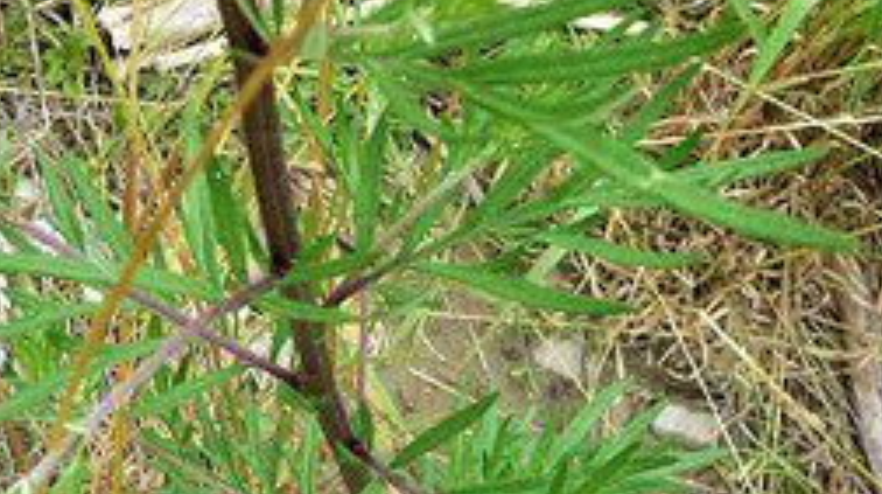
(1) how far the green leaf at pixel (656, 176) from the spot at (859, 460)
Give it in mm. Answer in a sentence.
Solution: Measured in 3D, the distance from the green leaf at pixel (656, 176) to the spot at (859, 460) is 578 mm.
(2) Camera-to-green leaf at pixel (656, 176) range (mm)? Answer in a sentence.
Solution: The depth of the green leaf at pixel (656, 176) is 589 mm.
(3) Tell me the distance between the camera and the spot at (859, 460). Give it in mm. Answer in a sentence.
Solution: Judging by eye, the spot at (859, 460) is 1128 mm from the camera.
(4) How far from the spot at (180, 22) is the spot at (810, 471) (mm)? Answer in a sentence.
Solution: The distance of the spot at (810, 471) from the spot at (180, 22) is about 349 mm.
(5) how about the spot at (810, 471), is it farther than 730 mm from the camera
Solution: Yes
(6) What is the depth value of the spot at (180, 22) (mm)? Answer in a sentence.
Solution: The estimated depth of the spot at (180, 22) from the camera is 1204 mm.
(7) From the camera, how far is the spot at (656, 341) (mm)? Answer in a sentence.
Solution: From the lens, the spot at (656, 341) is about 1149 mm away.
